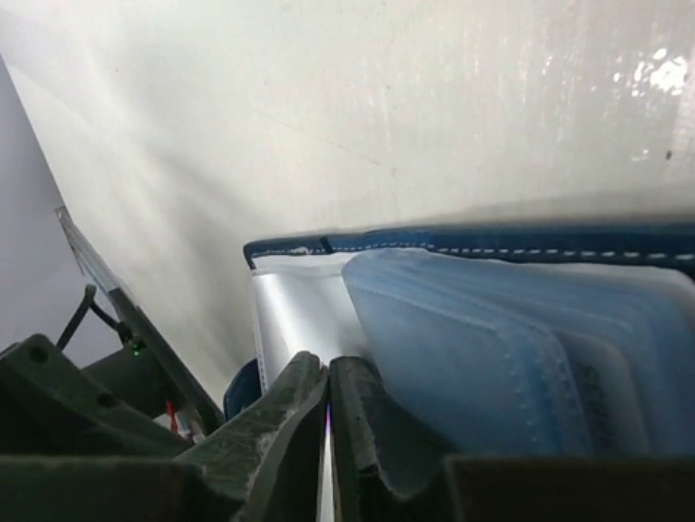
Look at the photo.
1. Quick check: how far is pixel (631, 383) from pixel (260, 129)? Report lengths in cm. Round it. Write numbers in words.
Ten centimetres.
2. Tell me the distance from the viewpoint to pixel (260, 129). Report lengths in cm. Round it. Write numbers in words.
Fourteen centimetres.
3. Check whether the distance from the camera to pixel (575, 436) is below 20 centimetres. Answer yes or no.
Yes.
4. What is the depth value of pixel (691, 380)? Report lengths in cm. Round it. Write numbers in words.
Seven centimetres.
